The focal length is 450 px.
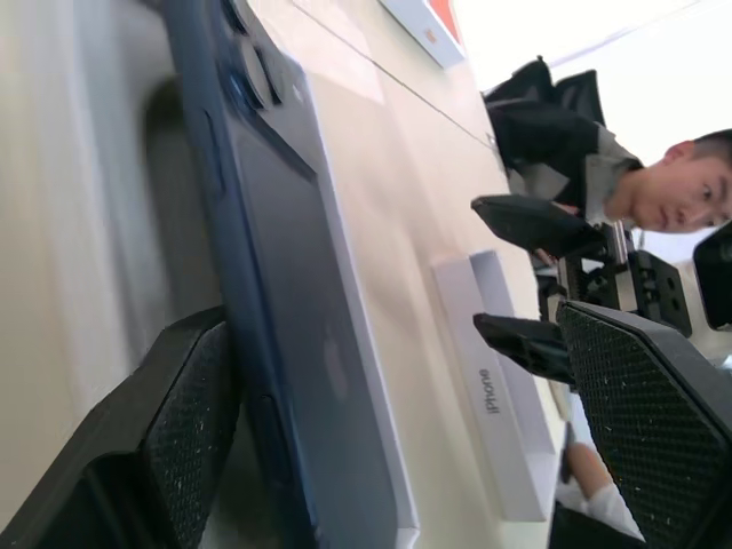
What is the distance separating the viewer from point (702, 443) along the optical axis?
0.189 feet

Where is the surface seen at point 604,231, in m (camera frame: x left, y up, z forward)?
(-0.120, 0.023, 0.226)

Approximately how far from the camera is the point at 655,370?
0.218 feet

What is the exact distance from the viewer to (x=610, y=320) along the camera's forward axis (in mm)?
82

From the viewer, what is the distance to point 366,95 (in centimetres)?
28.8

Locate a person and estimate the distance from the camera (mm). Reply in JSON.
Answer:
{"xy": [675, 188], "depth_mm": 892}

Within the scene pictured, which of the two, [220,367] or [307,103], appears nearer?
[220,367]

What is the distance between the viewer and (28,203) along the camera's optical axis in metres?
0.091

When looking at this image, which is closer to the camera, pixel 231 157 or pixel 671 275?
pixel 231 157

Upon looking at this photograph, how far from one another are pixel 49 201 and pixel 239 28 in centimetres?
6.1

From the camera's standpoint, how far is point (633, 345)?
0.073m

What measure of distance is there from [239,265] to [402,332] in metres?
0.167

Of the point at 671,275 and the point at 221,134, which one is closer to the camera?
the point at 221,134

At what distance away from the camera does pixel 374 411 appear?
0.173 meters

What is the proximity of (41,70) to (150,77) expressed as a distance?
0.029 metres

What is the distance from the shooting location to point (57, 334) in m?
0.088

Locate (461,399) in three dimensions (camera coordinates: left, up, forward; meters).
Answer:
(-0.061, -0.080, 0.292)

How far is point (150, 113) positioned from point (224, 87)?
0.041 metres
